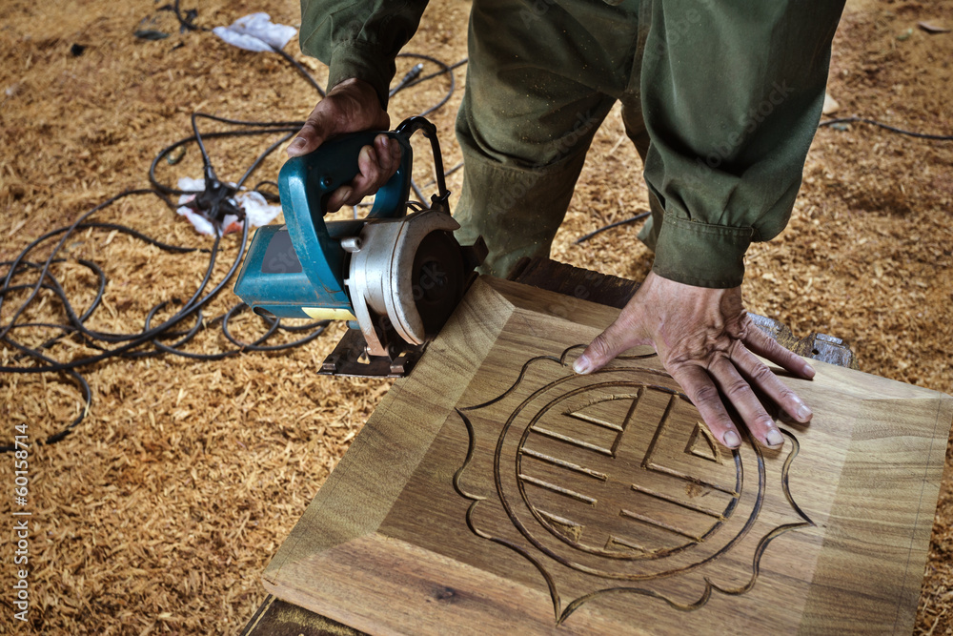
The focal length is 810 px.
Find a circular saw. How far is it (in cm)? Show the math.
Location: (360, 253)
Edge pixels: (255, 235), (478, 264)
Apparent size = √((478 − 255)² + (264 − 235)²) = 225 px
Actual size ≈ 21.0 cm
Distance = focal length × actual size ÷ apparent size = 810 × 21.0 ÷ 225 = 75.6 cm
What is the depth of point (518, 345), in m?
0.805
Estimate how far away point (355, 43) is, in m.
0.882
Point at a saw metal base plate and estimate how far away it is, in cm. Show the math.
Location: (369, 364)
Edge pixels: (324, 359), (418, 359)
Apparent size = 418 − 324 = 94 px
Actual size ≈ 9.5 cm
Distance = focal length × actual size ÷ apparent size = 810 × 9.5 ÷ 94 = 81.9 cm
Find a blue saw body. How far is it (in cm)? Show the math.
Location: (313, 239)
Edge pixels: (263, 312), (377, 131)
Apparent size = √((377 − 263)² + (312 − 131)²) = 214 px
Actual size ≈ 20.1 cm
Distance = focal length × actual size ÷ apparent size = 810 × 20.1 ÷ 214 = 76.1 cm
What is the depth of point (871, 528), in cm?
66.1
